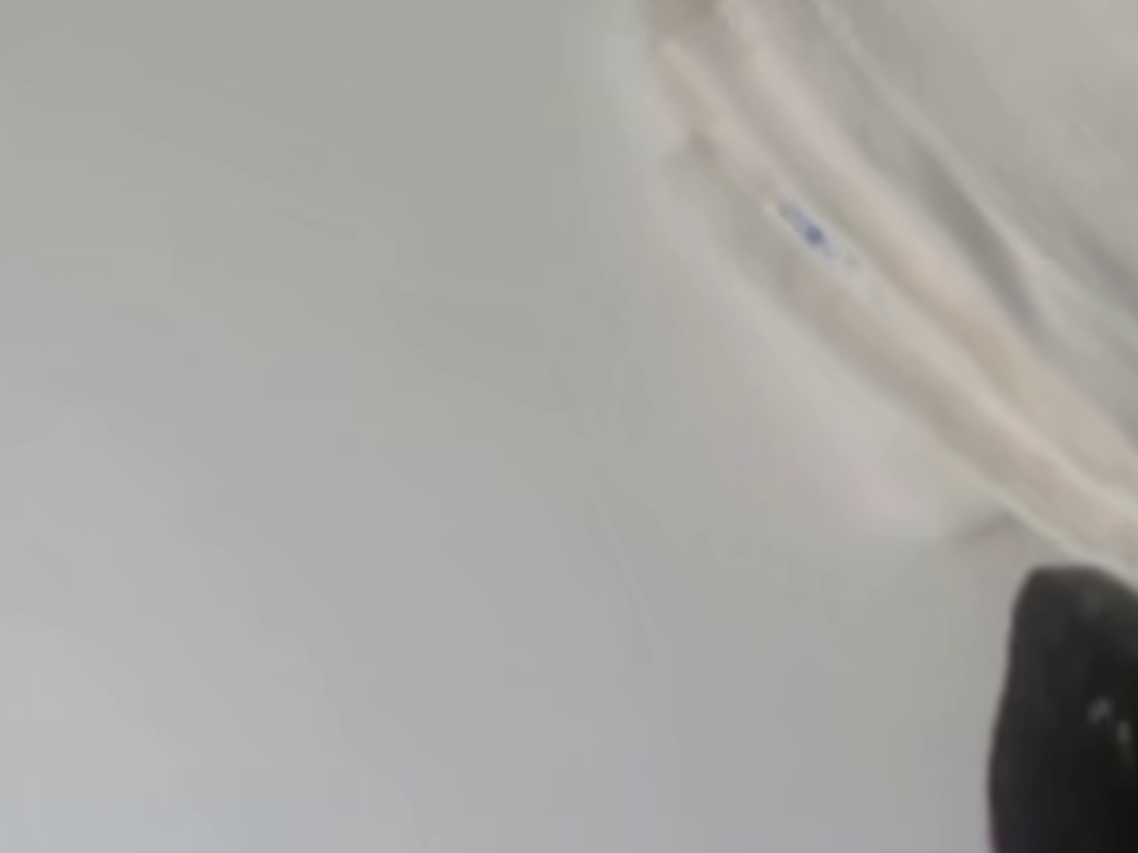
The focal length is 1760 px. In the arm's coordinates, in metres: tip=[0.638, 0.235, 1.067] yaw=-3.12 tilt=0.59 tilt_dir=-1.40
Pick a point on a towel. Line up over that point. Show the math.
Towel: at (1026, 158)
Spot straight below the gripper: (515, 563)
Error right in the image ≈ 0.117 m
Error up in the image ≈ 0.089 m
Image right, in the arm's axes = (cos(yaw), sin(yaw)) = (cos(-3.12), sin(-3.12)) = (-1.000, -0.022)
Image up, in the arm's axes = (-sin(yaw), cos(yaw)) = (0.022, -1.000)
Move = error right * image right + error up * image up = 0.117 * (-1.000, -0.022) + 0.089 * (0.022, -1.000) = (-0.115, -0.092) m
New position = tip + move = (0.638, 0.235) + (-0.115, -0.092) = (0.523, 0.143) m
Distance to move = sqrt((-0.115)^2 + (-0.092)^2) = 0.147 m
Lined up already (within 0.02 m)? 0.147 >= 0.02, so no
